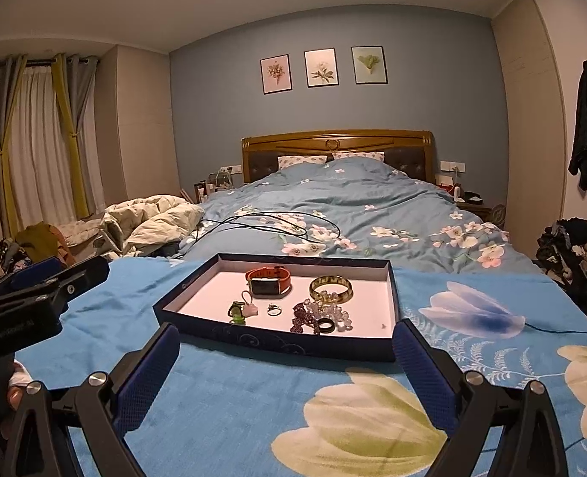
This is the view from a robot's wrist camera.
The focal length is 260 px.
Estimate depth: the spot at column 314, row 322. [meters] That's 0.30 m.
Compute the depth of the spot at column 397, row 314 in camera coordinates. [meters] Estimated at 0.27 m.
Camera distance of the spot at column 208, row 46 in meters? It's roughly 2.26 m from the lens.
Going by depth from the camera, is the spot at column 177, row 156 the nearer one relative to the spot at column 246, row 120? no
Let me know the depth of the spot at column 293, row 147. [meters] The camera is 2.35 m from the spot at column 293, row 147.
Determine whether the spot at column 277, row 389 is positioned at a distance of less than 0.1 m from the camera. no
